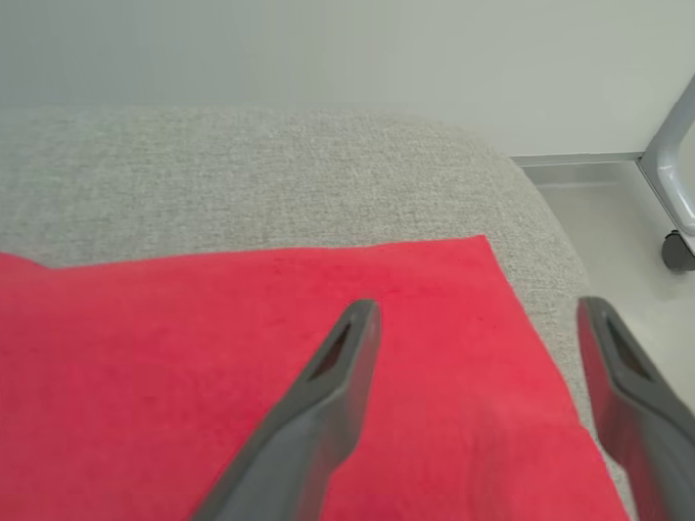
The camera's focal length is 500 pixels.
<question>camera to the surface at [331, 429] distance pls</question>
<answer>8.4 centimeters.</answer>
<question>Can you measure the surface at [308, 393] to the surface at [331, 429]?</question>
<answer>0.7 centimeters.</answer>
<question>the depth at the surface at [648, 405]?</question>
<answer>7.0 centimeters.</answer>
<question>distance camera the surface at [359, 337]</question>
<answer>9.7 centimeters.</answer>
<question>distance from camera to the surface at [308, 393]?</question>
<answer>8.6 centimeters.</answer>
<question>Tell me how far into the scene the surface at [307, 450] sits, measured from the camera.</question>
<answer>7.6 centimeters.</answer>
<question>i need the depth for the surface at [338, 435]</question>
<answer>8.5 centimeters.</answer>
<question>Estimate the distance from the camera to the surface at [647, 406].</question>
<answer>7.0 centimeters.</answer>
